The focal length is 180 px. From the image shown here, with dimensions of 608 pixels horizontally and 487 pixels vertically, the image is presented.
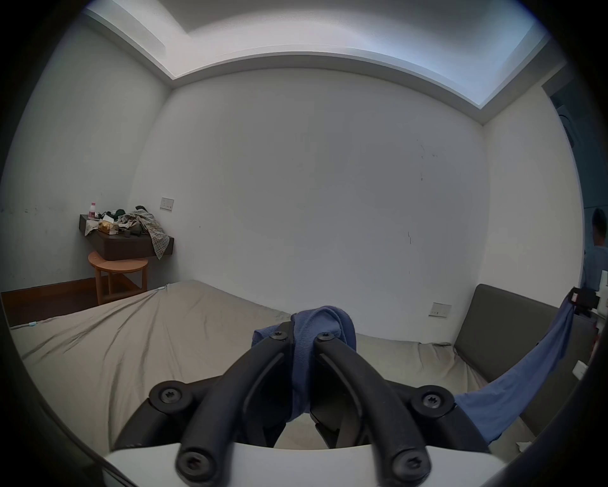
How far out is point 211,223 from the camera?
3.733 ft

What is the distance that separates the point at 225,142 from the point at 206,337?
1255mm

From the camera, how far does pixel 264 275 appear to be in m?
1.086

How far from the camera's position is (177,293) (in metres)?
0.883

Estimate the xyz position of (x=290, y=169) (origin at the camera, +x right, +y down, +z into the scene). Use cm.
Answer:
(-8.2, -46.5, 105.3)

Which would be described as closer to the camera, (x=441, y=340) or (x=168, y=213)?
(x=441, y=340)

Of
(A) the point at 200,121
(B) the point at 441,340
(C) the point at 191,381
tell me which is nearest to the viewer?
(C) the point at 191,381

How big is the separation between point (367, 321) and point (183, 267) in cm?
135.8

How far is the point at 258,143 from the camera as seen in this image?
42.58 inches

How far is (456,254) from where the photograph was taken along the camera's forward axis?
2.963 feet

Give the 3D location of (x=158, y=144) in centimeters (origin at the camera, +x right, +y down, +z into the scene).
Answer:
(-147.2, -101.2, 123.6)

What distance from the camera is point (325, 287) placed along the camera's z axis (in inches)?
40.69

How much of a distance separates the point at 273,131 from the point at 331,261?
37.05 inches

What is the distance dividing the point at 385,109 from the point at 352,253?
1042 mm

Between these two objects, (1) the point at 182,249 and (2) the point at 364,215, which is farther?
(1) the point at 182,249

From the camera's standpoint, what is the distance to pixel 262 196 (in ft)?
3.546

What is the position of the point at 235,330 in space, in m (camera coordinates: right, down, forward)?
(-0.323, 0.406, 0.748)

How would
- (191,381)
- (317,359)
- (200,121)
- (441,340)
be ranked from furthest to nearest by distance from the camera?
(200,121), (441,340), (191,381), (317,359)

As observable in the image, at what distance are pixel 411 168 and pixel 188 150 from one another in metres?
1.681

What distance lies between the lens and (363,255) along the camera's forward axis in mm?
1001

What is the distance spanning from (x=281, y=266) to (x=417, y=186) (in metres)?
0.982

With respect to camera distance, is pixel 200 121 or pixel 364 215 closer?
pixel 364 215

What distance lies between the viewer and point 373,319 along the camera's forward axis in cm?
99.3
